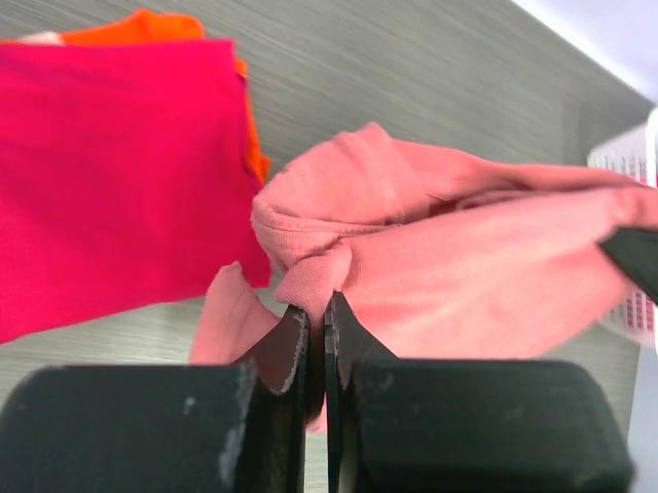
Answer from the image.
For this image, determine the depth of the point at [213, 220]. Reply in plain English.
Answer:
From the viewpoint of this photo, the point at [213, 220] is 34.2 cm away.
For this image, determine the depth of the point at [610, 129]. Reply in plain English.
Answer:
From the viewpoint of this photo, the point at [610, 129] is 65.5 cm away.
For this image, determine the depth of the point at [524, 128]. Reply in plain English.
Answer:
From the viewpoint of this photo, the point at [524, 128] is 56.3 cm away.
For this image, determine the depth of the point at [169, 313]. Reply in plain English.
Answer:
From the viewpoint of this photo, the point at [169, 313] is 36.0 cm away.
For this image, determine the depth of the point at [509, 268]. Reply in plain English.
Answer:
From the viewpoint of this photo, the point at [509, 268] is 20.5 cm away.
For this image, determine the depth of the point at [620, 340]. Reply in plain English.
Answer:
From the viewpoint of this photo, the point at [620, 340] is 67.0 cm away.
